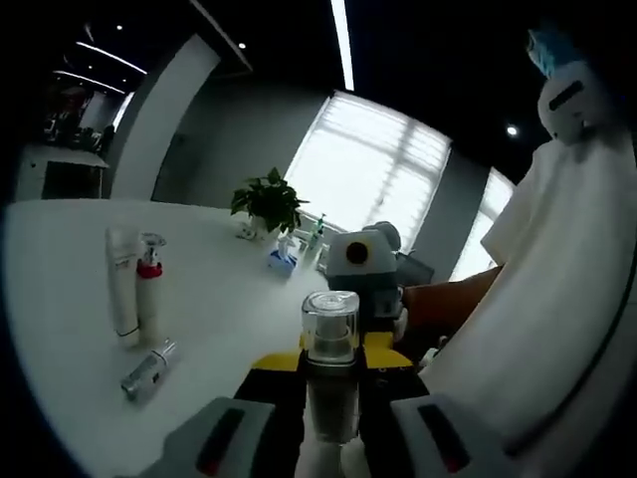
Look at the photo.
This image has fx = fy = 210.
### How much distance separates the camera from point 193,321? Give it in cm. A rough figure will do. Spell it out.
Thirty-three centimetres.

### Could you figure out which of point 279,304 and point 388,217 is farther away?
Point 388,217.

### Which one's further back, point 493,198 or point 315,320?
Point 493,198.

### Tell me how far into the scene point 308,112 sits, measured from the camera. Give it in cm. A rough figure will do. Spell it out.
Two hundred thirty centimetres.

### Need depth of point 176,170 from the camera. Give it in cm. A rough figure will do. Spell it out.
Two hundred forty-eight centimetres.

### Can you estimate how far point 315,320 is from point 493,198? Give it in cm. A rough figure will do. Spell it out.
Three hundred thirteen centimetres.

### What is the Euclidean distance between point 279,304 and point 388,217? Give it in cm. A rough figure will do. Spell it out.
Two hundred eight centimetres.

